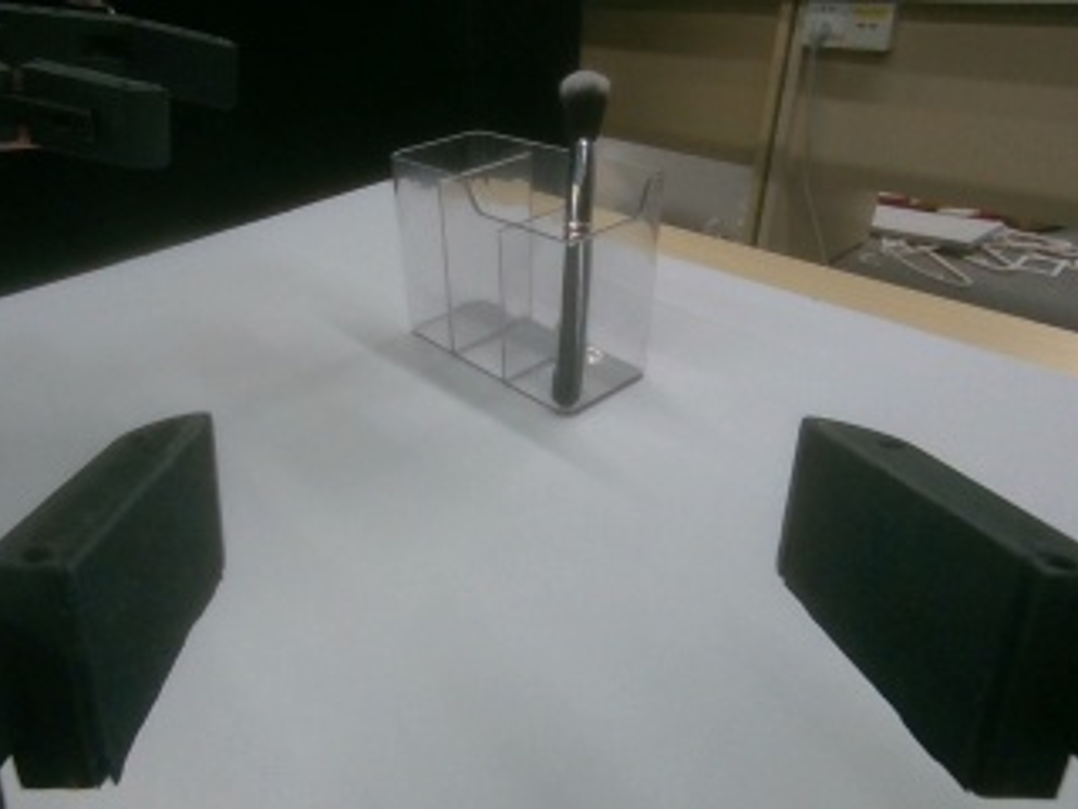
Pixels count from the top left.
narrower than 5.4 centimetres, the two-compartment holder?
no
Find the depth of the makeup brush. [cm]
32.8
